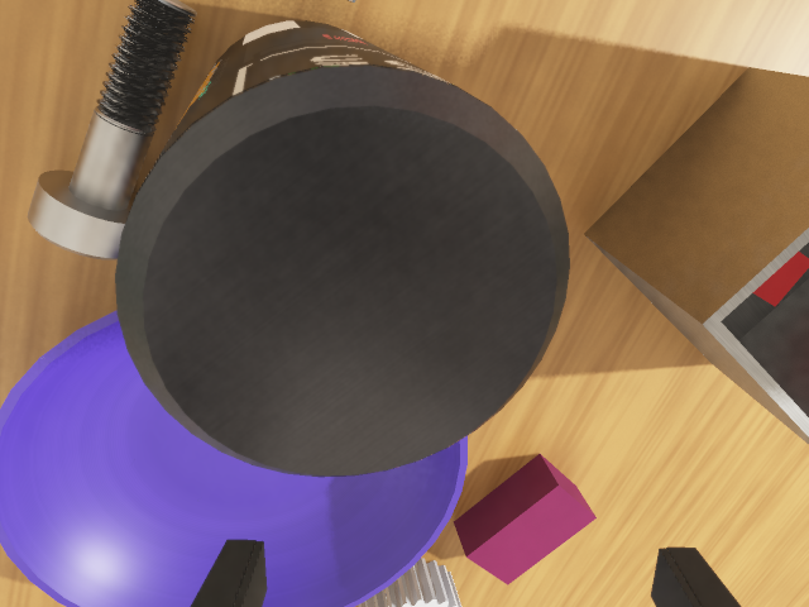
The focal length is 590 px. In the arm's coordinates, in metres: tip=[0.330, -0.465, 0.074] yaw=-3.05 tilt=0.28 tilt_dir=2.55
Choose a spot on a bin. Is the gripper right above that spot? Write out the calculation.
Bin: pixel (728, 238)
Going straight down, the gripper lands at: (353, 259)
Offset right in the picture: about 0.105 m
Offset up in the picture: about 0.021 m
Picture right, in the arm's axes = (cos(yaw), sin(yaw)) = (cos(-3.05), sin(-3.05)) = (-0.996, -0.091)
Picture up, in the arm's axes = (-sin(yaw), cos(yaw)) = (0.091, -0.996)
Move = offset right * picture right + offset up * picture up = 0.105 * (-0.996, -0.091) + 0.021 * (0.091, -0.996) = (-0.103, -0.030) m
Goal = tip + move = (0.330, -0.465) + (-0.103, -0.030) = (0.227, -0.495) m
Distance to move = sqrt((-0.103)^2 + (-0.030)^2) = 0.107 m
Lined up (within 0.02 m)? 0.107 >= 0.02, so no
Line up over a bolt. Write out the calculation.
Bolt: pixel (114, 137)
Going straight down, the gripper lands at: (353, 259)
Offset right in the picture: about -0.066 m
Offset up in the picture: about 0.050 m
Picture right, in the arm's axes = (cos(yaw), sin(yaw)) = (cos(-3.05), sin(-3.05)) = (-0.996, -0.091)
Picture up, in the arm's axes = (-sin(yaw), cos(yaw)) = (0.091, -0.996)
Move = offset right * picture right + offset up * picture up = -0.066 * (-0.996, -0.091) + 0.050 * (0.091, -0.996) = (0.070, -0.044) m
Goal = tip + move = (0.330, -0.465) + (0.070, -0.044) = (0.400, -0.509) m
Distance to move = sqrt(0.070^2 + (-0.044)^2) = 0.083 m
Lined up to begin with (within 0.02 m)? 0.083 >= 0.02, so no
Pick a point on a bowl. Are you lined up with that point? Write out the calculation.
Bowl: pixel (177, 498)
Going straight down, the gripper lands at: (353, 259)
Offset right in the picture: about -0.075 m
Offset up in the picture: about -0.098 m
Picture right, in the arm's axes = (cos(yaw), sin(yaw)) = (cos(-3.05), sin(-3.05)) = (-0.996, -0.091)
Picture up, in the arm's axes = (-sin(yaw), cos(yaw)) = (0.091, -0.996)
Move = offset right * picture right + offset up * picture up = -0.075 * (-0.996, -0.091) + (-0.098) * (0.091, -0.996) = (0.066, 0.104) m
Goal = tip + move = (0.330, -0.465) + (0.066, 0.104) = (0.396, -0.361) m
Distance to move = sqrt(0.066^2 + 0.104^2) = 0.123 m
Lined up (within 0.02 m)? 0.123 >= 0.02, so no
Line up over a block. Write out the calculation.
Block: pixel (522, 520)
Going straight down, the gripper lands at: (353, 259)
Offset right in the picture: about 0.070 m
Offset up in the picture: about -0.124 m
Picture right, in the arm's axes = (cos(yaw), sin(yaw)) = (cos(-3.05), sin(-3.05)) = (-0.996, -0.091)
Picture up, in the arm's axes = (-sin(yaw), cos(yaw)) = (0.091, -0.996)
Move = offset right * picture right + offset up * picture up = 0.070 * (-0.996, -0.091) + (-0.124) * (0.091, -0.996) = (-0.081, 0.117) m
Goal = tip + move = (0.330, -0.465) + (-0.081, 0.117) = (0.249, -0.348) m
Distance to move = sqrt((-0.081)^2 + 0.117^2) = 0.142 m
Lined up to begin with (within 0.02 m)? 0.142 >= 0.02, so no
